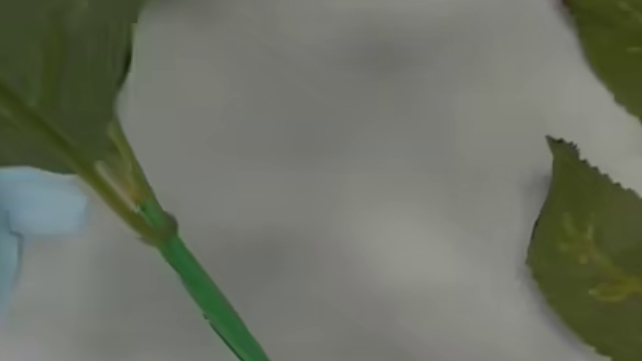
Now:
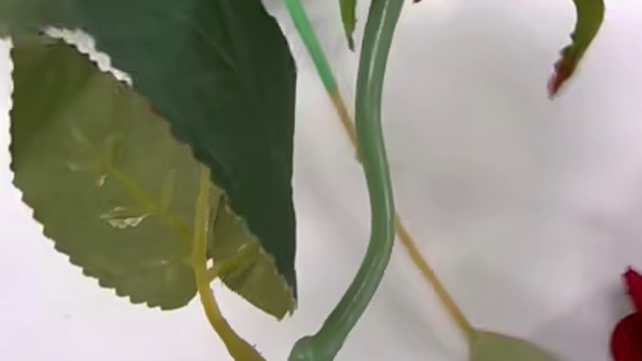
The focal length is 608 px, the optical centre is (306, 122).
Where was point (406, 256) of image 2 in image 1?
out of view
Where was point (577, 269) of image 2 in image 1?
out of view
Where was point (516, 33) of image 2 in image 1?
out of view
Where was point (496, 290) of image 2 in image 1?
out of view
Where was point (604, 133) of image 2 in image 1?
out of view
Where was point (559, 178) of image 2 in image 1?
out of view
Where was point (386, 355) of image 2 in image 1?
out of view
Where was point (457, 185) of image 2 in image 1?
out of view
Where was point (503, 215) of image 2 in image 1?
out of view
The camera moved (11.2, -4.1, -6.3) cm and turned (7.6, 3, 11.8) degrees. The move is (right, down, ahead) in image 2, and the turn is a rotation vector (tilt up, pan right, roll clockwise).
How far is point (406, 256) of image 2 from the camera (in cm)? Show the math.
In image 1: out of view, so can't triangulate
Depth by eye ≈ 21.2 cm
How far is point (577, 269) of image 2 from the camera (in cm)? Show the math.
In image 1: out of view, so can't triangulate
Depth by eye ≈ 21.4 cm
